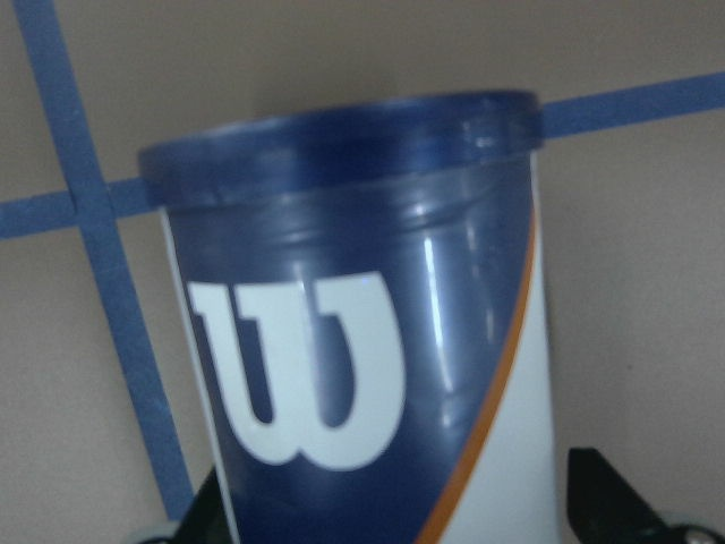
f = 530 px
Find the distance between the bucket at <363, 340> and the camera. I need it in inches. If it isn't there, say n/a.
Looks like 3.7 inches.
